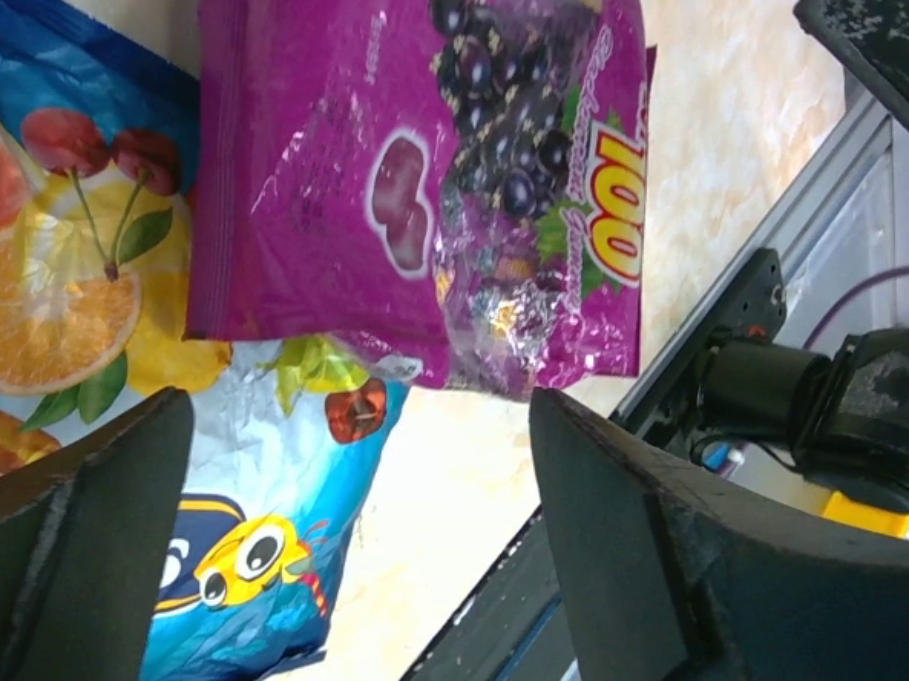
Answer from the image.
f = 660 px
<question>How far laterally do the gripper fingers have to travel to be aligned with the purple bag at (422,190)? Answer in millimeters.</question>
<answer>Right 16 millimeters</answer>
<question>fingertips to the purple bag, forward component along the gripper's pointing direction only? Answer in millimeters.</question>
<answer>Around 52 millimeters</answer>
